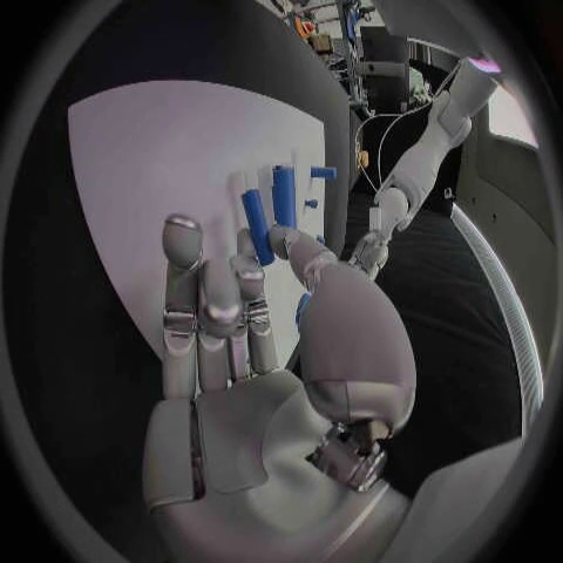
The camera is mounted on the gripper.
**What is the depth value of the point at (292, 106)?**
16.9 cm.

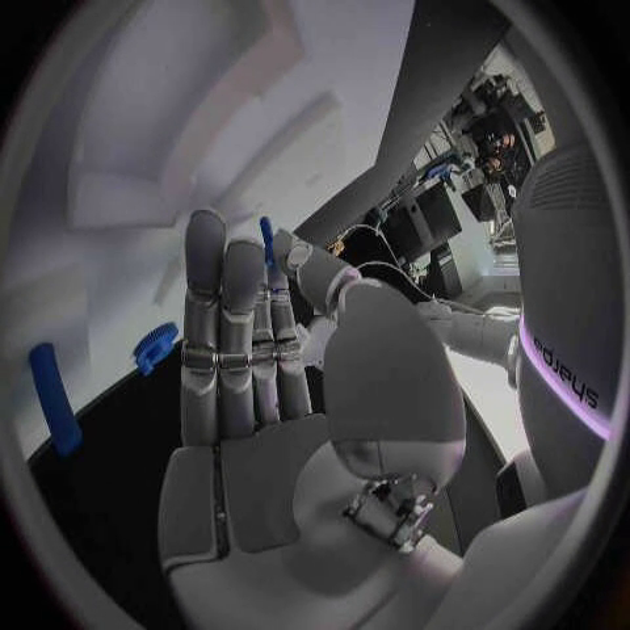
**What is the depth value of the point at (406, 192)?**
91.0 cm.

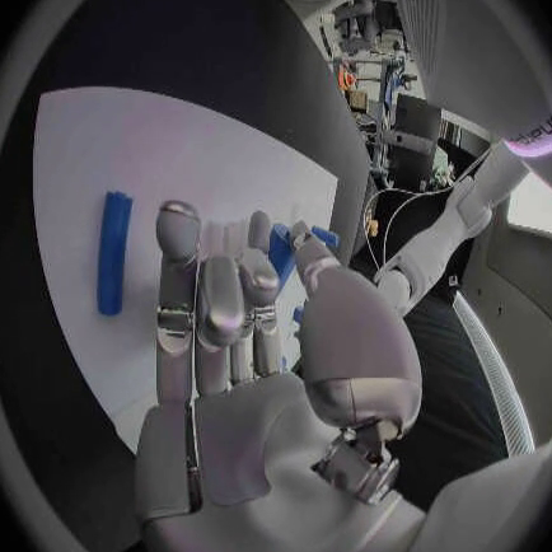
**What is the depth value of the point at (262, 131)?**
13.2 cm.

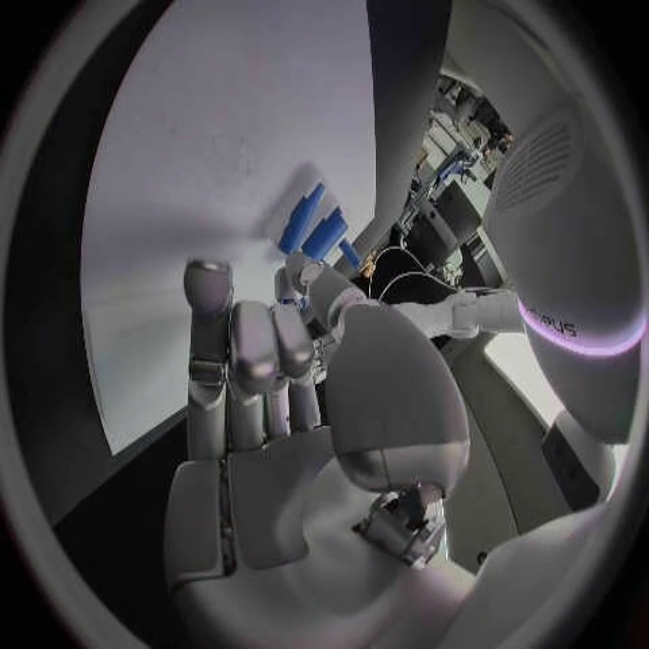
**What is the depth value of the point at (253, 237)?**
12.1 cm.

